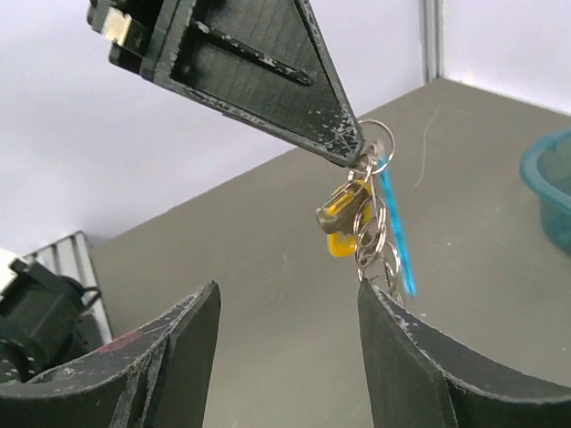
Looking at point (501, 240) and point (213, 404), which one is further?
point (501, 240)

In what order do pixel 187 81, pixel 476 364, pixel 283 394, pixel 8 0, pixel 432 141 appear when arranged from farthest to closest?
1. pixel 432 141
2. pixel 8 0
3. pixel 283 394
4. pixel 187 81
5. pixel 476 364

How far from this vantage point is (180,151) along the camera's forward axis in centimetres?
71.1

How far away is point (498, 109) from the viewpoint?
0.705 m

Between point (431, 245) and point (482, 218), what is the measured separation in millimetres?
75

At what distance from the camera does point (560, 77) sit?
2.168ft

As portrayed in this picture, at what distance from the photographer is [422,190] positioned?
58.1 cm

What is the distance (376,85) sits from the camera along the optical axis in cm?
84.0

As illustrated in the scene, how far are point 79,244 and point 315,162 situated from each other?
0.387m

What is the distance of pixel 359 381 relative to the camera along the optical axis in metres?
0.383

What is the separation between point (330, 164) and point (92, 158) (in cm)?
35.7

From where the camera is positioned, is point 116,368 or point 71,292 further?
point 71,292

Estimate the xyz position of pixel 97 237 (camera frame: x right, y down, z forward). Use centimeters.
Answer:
(-30.5, 3.9, 71.0)

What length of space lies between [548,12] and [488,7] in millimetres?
108

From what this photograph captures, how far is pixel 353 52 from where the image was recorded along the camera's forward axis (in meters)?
0.785

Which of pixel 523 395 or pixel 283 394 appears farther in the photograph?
pixel 283 394

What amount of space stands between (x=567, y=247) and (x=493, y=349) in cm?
15.3

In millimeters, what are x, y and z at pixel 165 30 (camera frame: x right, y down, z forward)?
(-39, -61, 147)

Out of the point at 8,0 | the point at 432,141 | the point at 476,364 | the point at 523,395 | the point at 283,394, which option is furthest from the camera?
the point at 432,141

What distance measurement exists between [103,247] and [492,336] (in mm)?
535

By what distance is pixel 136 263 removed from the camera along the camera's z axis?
602mm

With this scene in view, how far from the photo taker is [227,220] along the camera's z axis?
0.632m

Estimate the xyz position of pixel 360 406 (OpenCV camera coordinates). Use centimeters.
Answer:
(6.5, 16.6, 36.5)
